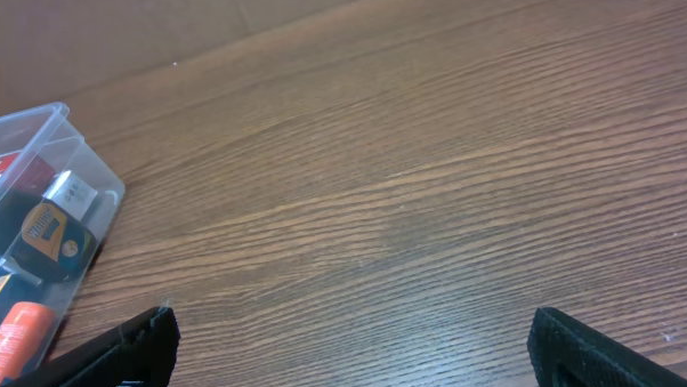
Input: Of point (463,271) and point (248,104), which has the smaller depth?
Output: I'd say point (463,271).
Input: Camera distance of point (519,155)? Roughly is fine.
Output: 0.28 m or so.
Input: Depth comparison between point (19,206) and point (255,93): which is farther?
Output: I'd go with point (255,93).
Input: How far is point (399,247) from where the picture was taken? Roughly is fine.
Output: About 0.26 m.
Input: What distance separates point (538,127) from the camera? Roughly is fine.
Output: 0.30 m, roughly.
